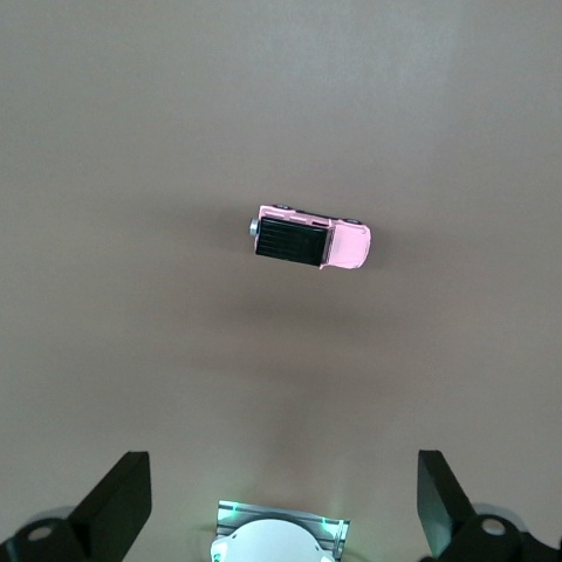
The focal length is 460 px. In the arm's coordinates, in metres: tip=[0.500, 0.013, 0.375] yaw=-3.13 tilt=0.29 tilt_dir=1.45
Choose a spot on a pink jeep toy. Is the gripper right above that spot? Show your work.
Pink jeep toy: at (290, 234)
Going straight down, the gripper lands at: (315, 228)
Error right in the picture ≈ -0.026 m
Error up in the picture ≈ -0.005 m
Picture right, in the arm's axes = (cos(yaw), sin(yaw)) = (cos(-3.13), sin(-3.13)) = (-1.000, -0.012)
Picture up, in the arm's axes = (-sin(yaw), cos(yaw)) = (0.012, -1.000)
Move = error right * picture right + error up * picture up = -0.026 * (-1.000, -0.012) + (-0.005) * (0.012, -1.000) = (0.026, 0.005) m
Goal = tip + move = (0.500, 0.013) + (0.026, 0.005) = (0.526, 0.018) m
Length of the move = sqrt(0.026^2 + 0.005^2) = 0.026 m
Lined up (within 0.02 m)? 0.026 >= 0.02, so no
